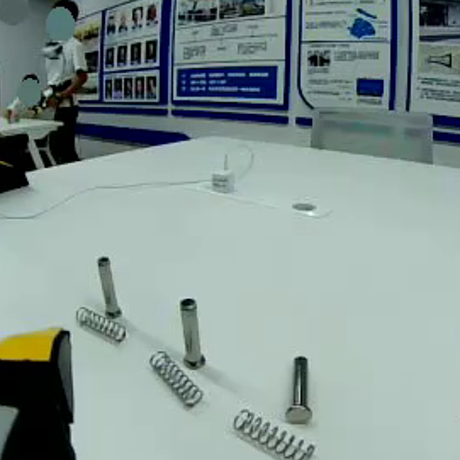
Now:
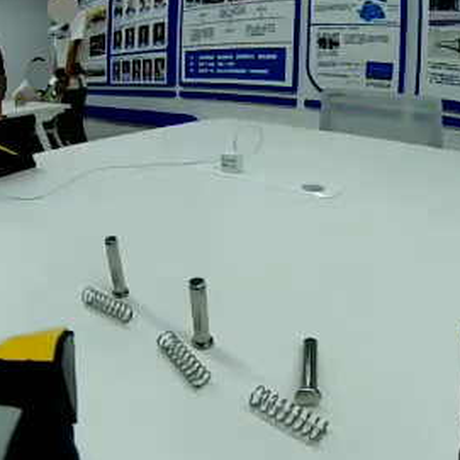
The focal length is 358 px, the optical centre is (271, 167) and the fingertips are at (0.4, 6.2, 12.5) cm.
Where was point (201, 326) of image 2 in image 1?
[192, 346]
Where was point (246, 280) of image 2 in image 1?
[238, 298]
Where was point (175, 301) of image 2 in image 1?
[167, 321]
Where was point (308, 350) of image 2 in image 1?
[298, 369]
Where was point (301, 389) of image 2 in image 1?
[291, 407]
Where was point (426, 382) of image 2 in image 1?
[416, 399]
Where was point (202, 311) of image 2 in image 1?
[194, 331]
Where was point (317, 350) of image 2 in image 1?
[307, 369]
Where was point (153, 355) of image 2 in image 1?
[146, 374]
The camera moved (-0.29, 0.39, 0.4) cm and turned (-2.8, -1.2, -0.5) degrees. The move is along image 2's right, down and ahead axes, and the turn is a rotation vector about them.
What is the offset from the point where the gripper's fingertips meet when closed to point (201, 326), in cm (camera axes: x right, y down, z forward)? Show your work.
In image 1: (192, 346)
Lens distortion: too large to triangulate
Depth ~ 23.6 cm
Right of the camera ~ -5.0 cm
Down from the camera ~ 11.5 cm
Offset = (right, down, depth) - fingertips = (-5.0, 11.5, 23.6) - (0.4, 6.2, 12.5) = (-5.4, 5.3, 11.1) cm
Would closing now pinch that exact spot? no
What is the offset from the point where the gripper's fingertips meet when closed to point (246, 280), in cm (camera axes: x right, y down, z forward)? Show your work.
In image 1: (238, 298)
Lens distortion: small
Without the rotation = (238, 298) rotated by (2.8, 1.2, 0.5) degrees = (245, 278)
Parallax in y = 278 - 280 = -2 px, too small to triangulate
Depth ~ 33.4 cm
Right of the camera ~ -2.4 cm
Down from the camera ~ 11.0 cm
Offset = (right, down, depth) - fingertips = (-2.4, 11.0, 33.4) - (0.4, 6.2, 12.5) = (-2.8, 4.8, 20.9) cm
Would closing now pinch that exact spot? no
